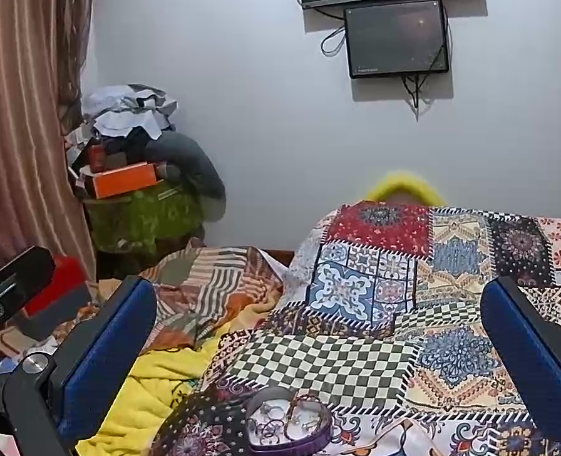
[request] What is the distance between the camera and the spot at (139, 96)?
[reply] Its depth is about 1.615 metres.
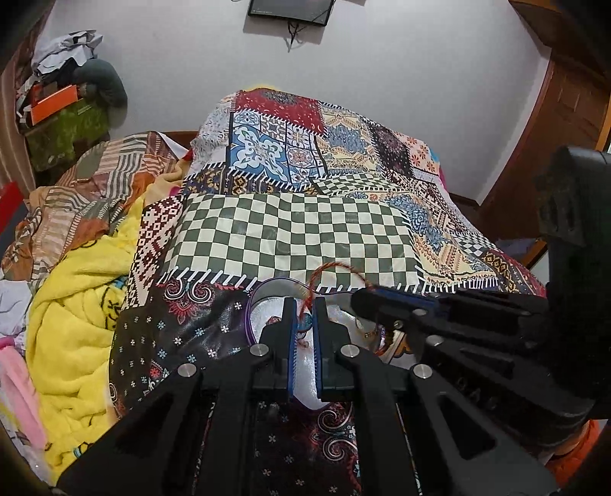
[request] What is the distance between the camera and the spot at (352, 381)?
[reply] Its depth is about 0.067 metres.
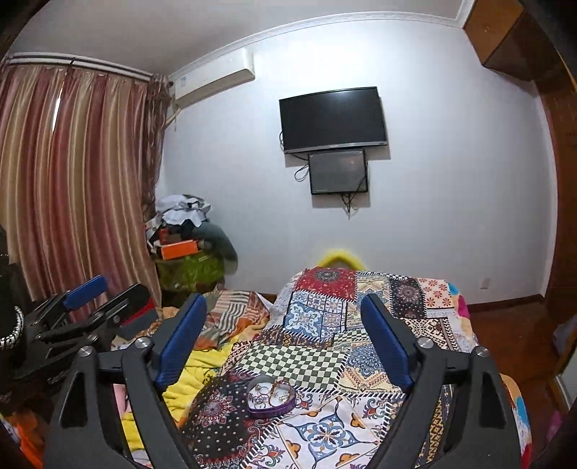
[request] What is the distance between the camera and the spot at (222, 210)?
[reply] Its depth is about 1.881 metres.
